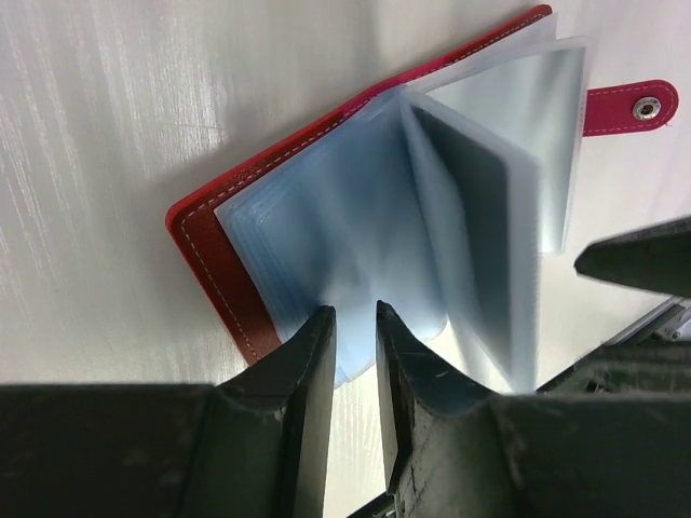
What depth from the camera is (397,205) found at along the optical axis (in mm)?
146

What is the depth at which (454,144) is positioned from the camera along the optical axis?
129mm

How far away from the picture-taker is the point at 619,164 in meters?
0.254

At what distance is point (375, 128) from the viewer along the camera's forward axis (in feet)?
0.421

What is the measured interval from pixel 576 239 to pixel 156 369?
0.244 metres

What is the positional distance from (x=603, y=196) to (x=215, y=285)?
24.4cm

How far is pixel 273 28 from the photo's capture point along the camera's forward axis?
0.106 m

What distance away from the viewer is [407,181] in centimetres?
14.5

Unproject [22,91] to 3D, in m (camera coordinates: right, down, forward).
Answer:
(-0.065, -0.033, 0.083)

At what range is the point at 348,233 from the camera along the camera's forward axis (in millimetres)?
137

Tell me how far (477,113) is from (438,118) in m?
0.030

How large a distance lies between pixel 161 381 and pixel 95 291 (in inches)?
1.45

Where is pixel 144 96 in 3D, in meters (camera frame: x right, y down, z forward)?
(-0.047, -0.037, 0.095)

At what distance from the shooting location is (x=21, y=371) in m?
0.103

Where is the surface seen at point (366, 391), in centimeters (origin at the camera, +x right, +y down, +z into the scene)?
(0.7, 6.0, 19.3)

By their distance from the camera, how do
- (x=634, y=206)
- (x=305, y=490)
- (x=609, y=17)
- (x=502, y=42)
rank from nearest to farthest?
(x=305, y=490) < (x=502, y=42) < (x=609, y=17) < (x=634, y=206)

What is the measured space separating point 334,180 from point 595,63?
15.4 centimetres

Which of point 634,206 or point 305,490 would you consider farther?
point 634,206

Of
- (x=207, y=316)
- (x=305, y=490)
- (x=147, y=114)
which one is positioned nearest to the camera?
(x=305, y=490)

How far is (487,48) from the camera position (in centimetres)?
14.7

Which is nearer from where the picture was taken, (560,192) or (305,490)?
(305,490)

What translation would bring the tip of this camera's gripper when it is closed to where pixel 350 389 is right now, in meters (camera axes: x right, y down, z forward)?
(-0.001, 0.038, 0.036)

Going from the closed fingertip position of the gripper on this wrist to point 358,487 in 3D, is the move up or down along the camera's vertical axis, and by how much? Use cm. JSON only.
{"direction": "down", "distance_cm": 10.4}

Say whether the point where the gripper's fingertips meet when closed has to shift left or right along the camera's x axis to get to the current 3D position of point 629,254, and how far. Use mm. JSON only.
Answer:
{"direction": "right", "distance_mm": 81}

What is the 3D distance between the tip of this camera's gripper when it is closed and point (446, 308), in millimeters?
53

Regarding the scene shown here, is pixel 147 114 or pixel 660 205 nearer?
pixel 147 114

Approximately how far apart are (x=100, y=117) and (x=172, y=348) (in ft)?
0.219
